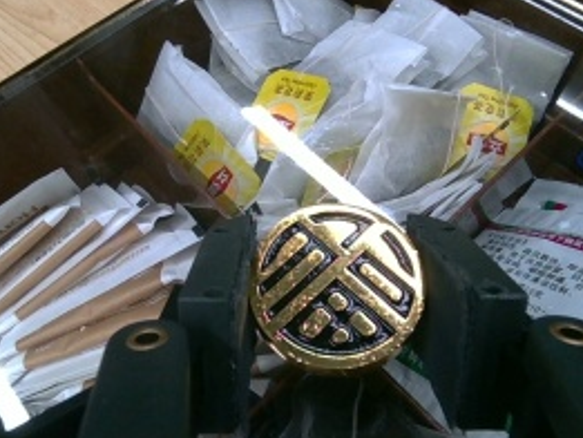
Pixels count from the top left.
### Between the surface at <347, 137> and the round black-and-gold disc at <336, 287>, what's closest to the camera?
Closer: the round black-and-gold disc at <336, 287>

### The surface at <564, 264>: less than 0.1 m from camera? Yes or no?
No

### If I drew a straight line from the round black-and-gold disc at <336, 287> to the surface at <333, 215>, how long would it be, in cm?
It comes to 1.4 cm.

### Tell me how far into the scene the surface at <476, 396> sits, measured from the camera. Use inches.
Estimated at 2.9 in.

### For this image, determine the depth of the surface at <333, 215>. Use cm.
9.4 cm or so.

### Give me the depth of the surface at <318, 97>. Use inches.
I'd say 6.1 in.

